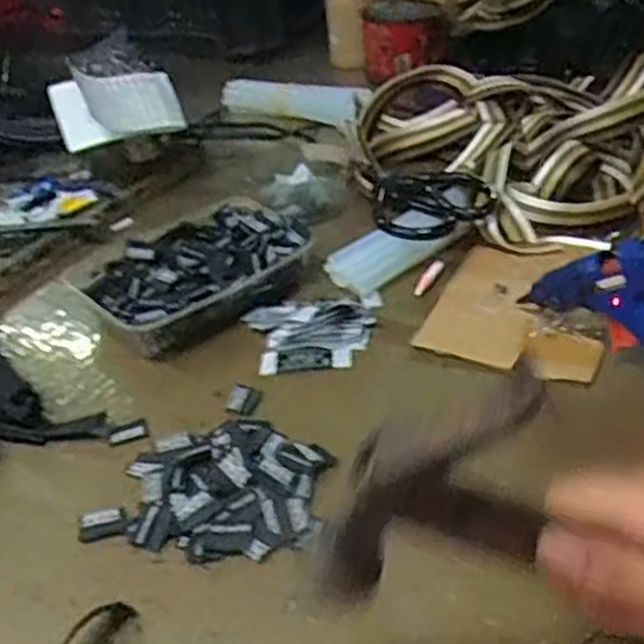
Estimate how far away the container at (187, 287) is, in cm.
60.6
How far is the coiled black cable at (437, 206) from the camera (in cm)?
64.4
